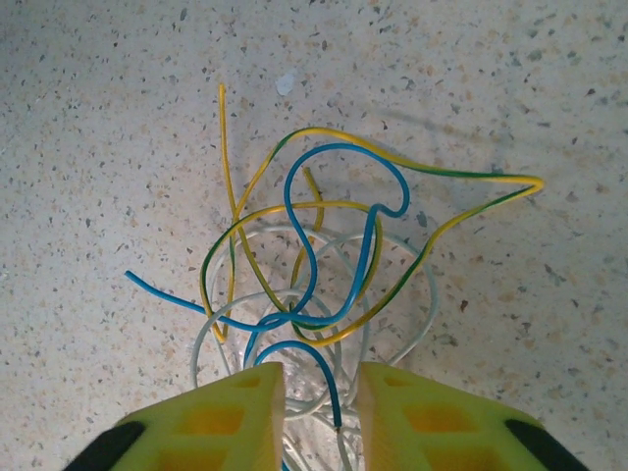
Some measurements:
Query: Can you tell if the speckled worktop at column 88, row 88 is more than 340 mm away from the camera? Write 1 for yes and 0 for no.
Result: 0
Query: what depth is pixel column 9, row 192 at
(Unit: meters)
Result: The depth is 0.208 m.
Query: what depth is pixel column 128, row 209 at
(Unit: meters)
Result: Close to 0.173 m.
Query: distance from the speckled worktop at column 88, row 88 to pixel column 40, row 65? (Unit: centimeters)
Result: Close to 4.2 cm.
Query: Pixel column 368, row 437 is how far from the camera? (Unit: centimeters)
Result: Approximately 7.5 cm.
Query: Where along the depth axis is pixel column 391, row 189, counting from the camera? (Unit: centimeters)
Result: Roughly 12.7 cm.
